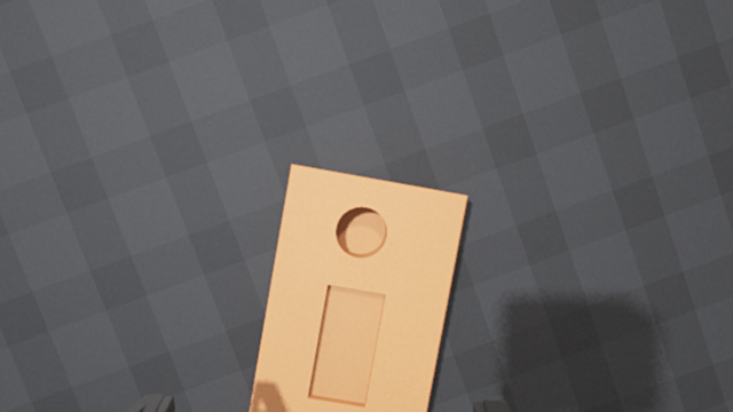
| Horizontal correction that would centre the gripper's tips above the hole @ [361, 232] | 3.6cm |
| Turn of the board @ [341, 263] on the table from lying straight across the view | 80° |
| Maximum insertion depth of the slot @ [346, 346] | 0.3cm |
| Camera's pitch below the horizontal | 86° |
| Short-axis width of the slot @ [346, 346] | 2.0cm |
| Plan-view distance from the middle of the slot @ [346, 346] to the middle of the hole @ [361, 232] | 3.8cm |
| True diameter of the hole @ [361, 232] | 1.7cm |
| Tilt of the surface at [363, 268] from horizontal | 0° |
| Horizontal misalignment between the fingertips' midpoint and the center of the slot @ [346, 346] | 0.6cm |
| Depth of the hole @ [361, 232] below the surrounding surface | 0.9cm |
